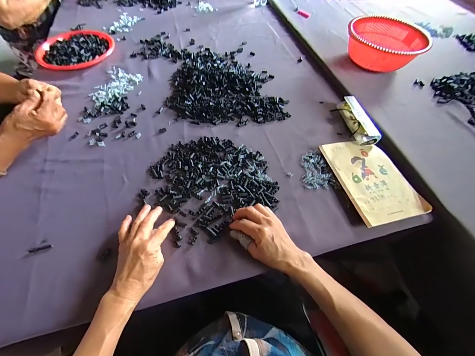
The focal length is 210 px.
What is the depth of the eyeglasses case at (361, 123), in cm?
53.3
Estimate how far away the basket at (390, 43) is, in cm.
66.4
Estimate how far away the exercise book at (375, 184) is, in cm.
45.2
